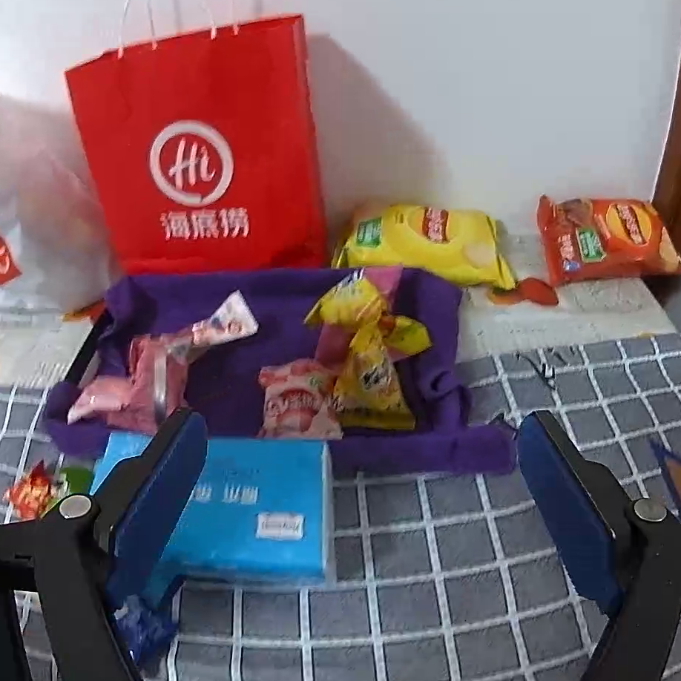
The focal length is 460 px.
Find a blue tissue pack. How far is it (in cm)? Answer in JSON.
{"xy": [258, 507], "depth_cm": 23.4}
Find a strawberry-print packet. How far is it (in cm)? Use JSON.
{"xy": [299, 400], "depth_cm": 33.6}
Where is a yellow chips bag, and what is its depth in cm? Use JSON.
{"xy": [429, 240], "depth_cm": 47.8}
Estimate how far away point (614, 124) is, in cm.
48.1
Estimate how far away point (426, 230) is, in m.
0.488
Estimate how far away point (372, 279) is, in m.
0.387
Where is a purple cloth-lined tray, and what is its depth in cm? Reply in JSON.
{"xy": [280, 300], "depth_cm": 45.8}
